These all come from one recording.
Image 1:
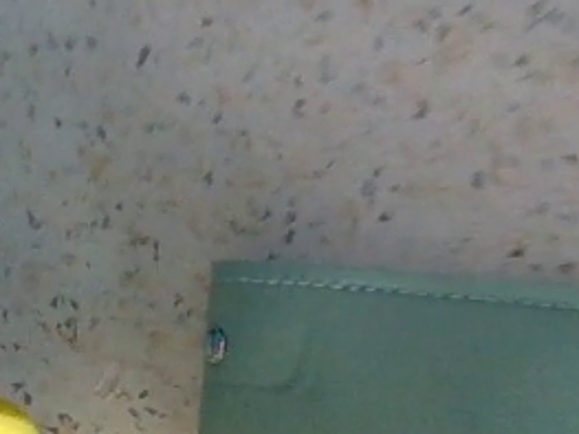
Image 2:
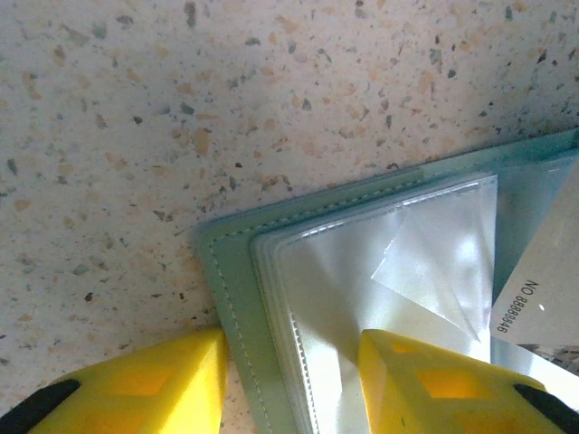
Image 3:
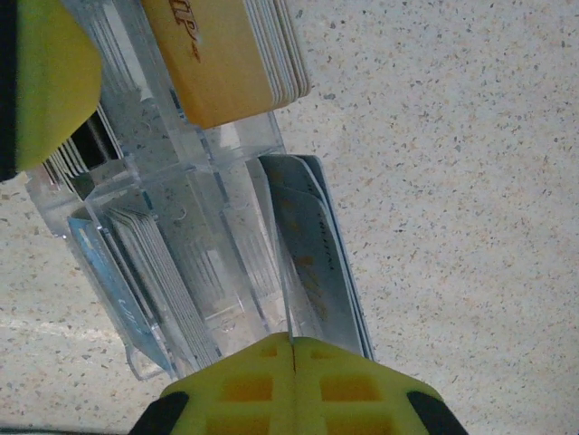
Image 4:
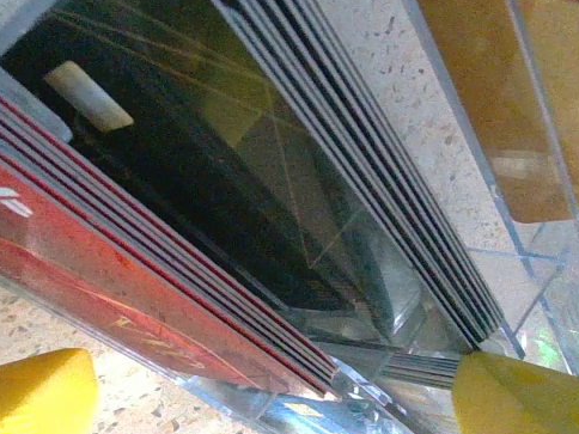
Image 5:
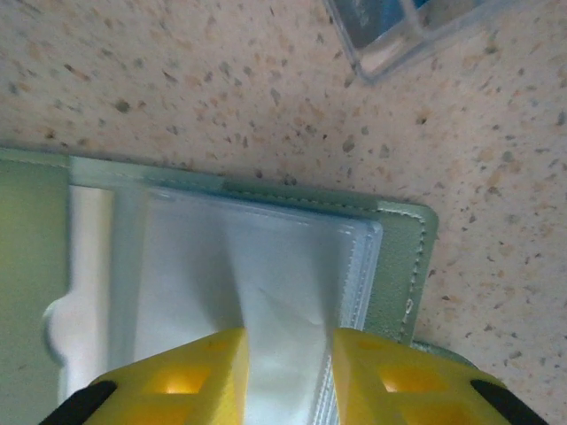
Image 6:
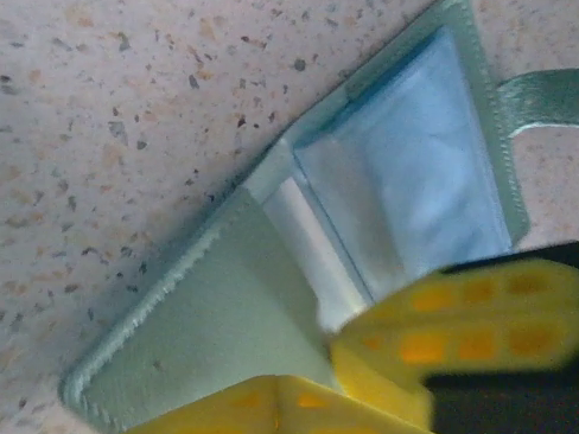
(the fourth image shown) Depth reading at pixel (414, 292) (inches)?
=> approximately 3.1 inches
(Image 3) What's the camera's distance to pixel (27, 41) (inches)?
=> approximately 2.4 inches
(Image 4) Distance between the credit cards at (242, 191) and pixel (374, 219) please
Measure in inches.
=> approximately 0.8 inches
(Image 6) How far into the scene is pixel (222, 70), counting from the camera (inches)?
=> approximately 4.3 inches
